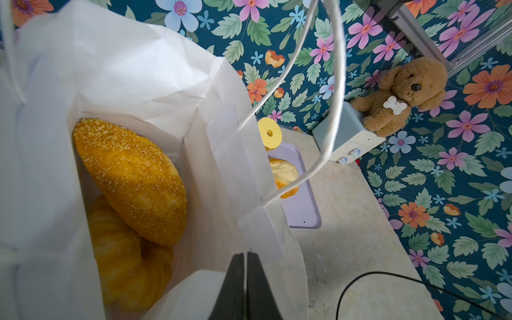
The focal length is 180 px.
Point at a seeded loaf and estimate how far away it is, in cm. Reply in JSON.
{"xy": [130, 180], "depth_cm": 18.1}
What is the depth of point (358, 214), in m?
0.620
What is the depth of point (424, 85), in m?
0.483
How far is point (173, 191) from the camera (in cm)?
21.1
